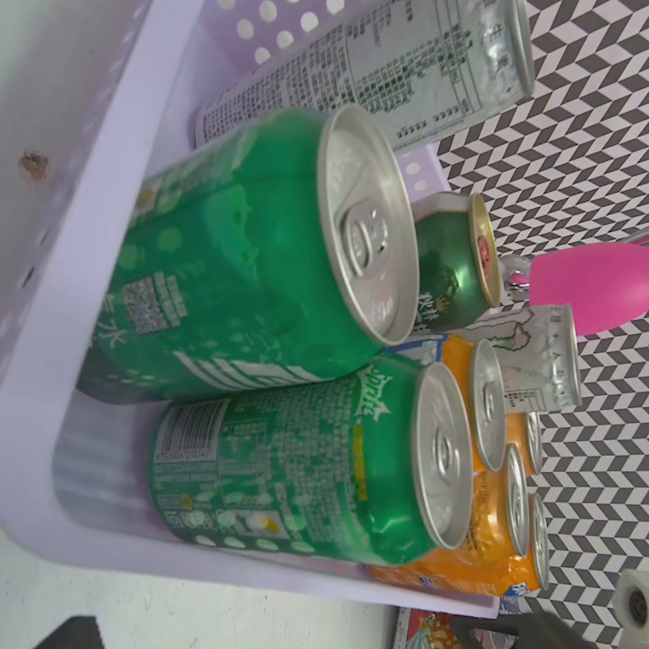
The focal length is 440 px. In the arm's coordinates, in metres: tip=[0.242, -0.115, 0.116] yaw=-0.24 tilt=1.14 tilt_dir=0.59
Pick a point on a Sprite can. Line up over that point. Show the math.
Sprite can: pixel (303, 472)
Going straight down, the gripper lands at: (40, 577)
Error right in the picture ≈ 0.029 m
Error up in the picture ≈ 0.031 m
Picture right, in the arm's axes = (cos(yaw), sin(yaw)) = (cos(-0.24), sin(-0.24)) = (0.971, -0.238)
Picture up, in the arm's axes = (-sin(yaw), cos(yaw)) = (0.238, 0.971)
Move = error right · picture right + error up · picture up = 0.029 · (0.971, -0.238) + 0.031 · (0.238, 0.971) = (0.036, 0.023) m
Goal = tip + move = (0.242, -0.115) + (0.036, 0.023) = (0.278, -0.092) m
Distance to move = √(0.036² + 0.023²) = 0.043 m
Lined up already (within 0.02 m)? 0.043 ≥ 0.02, so no
